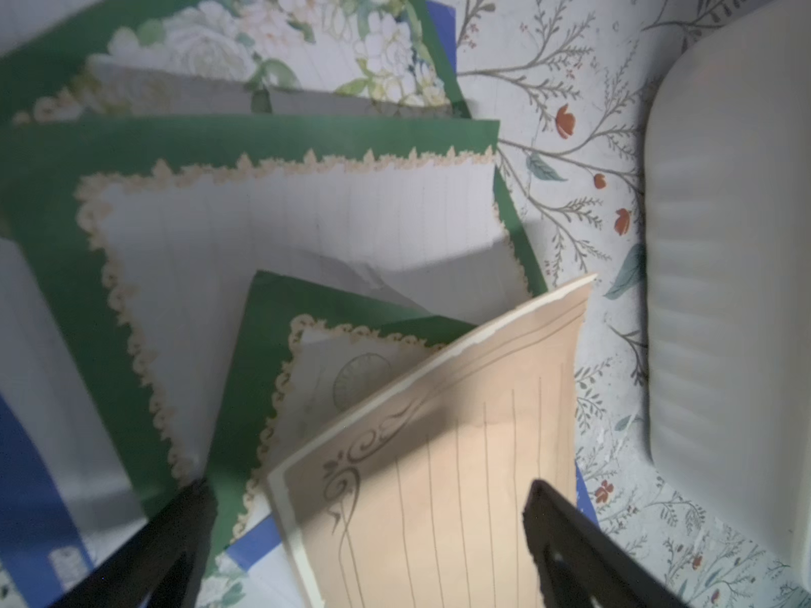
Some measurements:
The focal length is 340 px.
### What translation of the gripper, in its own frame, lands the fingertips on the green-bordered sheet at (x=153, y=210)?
Left: 0.046 m; up: 0.072 m; forward: 0.012 m

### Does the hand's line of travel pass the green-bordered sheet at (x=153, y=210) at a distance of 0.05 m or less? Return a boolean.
False

